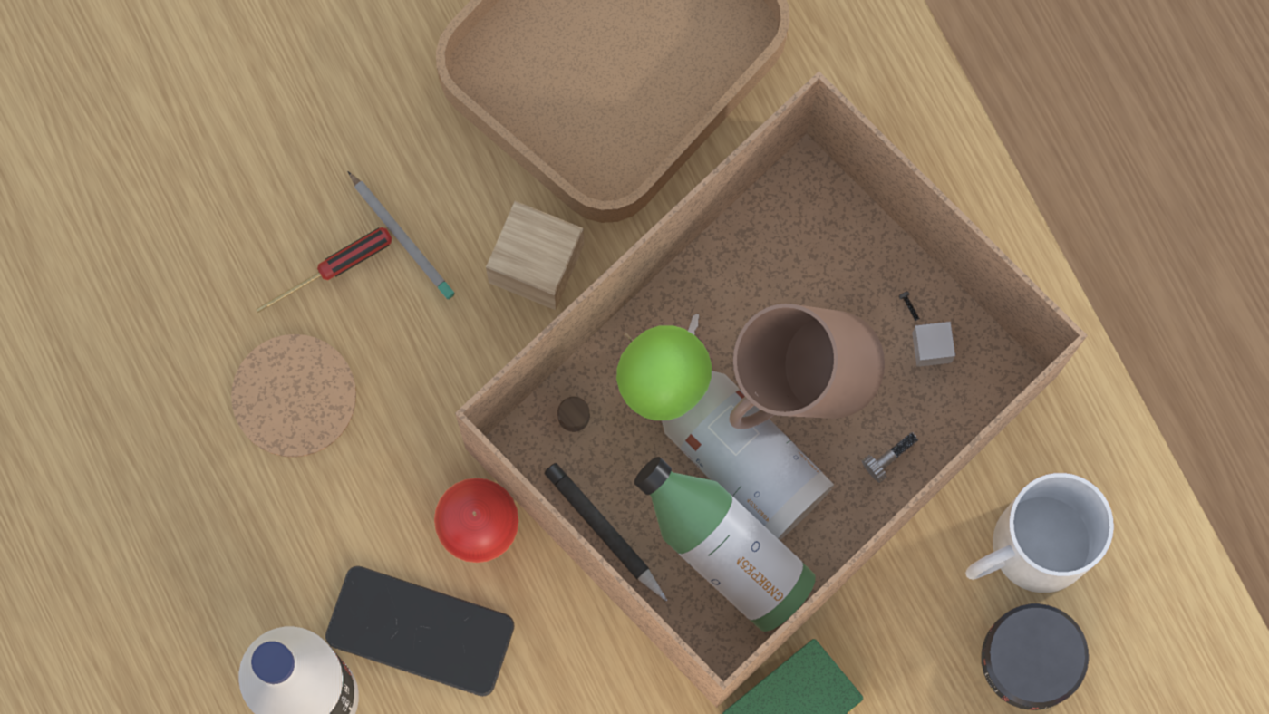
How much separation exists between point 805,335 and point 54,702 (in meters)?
0.69

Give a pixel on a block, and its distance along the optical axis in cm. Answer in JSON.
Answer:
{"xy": [934, 343], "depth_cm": 254.3}

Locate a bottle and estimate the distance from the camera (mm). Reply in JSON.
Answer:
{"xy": [295, 675], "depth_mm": 2258}

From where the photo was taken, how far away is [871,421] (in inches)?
100.75

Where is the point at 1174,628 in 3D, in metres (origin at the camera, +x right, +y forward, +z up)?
(0.446, 2.530, -0.224)

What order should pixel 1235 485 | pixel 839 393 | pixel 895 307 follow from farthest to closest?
pixel 1235 485 > pixel 895 307 > pixel 839 393

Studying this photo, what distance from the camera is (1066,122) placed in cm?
330.3

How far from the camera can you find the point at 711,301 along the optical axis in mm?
2578

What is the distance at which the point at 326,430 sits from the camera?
8.380 ft

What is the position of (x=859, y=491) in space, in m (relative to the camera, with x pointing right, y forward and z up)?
(0.188, 2.548, -0.112)

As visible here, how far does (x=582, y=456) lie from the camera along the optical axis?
255.2 centimetres

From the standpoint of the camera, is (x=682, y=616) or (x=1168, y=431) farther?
(x=1168, y=431)

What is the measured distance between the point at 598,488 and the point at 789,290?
0.766 feet

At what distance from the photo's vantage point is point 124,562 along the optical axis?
8.320 feet

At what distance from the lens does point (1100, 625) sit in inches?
99.60

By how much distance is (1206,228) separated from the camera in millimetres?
3281

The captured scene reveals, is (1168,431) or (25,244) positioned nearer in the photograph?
(25,244)

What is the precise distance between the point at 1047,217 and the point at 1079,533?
80.2 centimetres

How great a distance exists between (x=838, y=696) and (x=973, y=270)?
36.5 centimetres
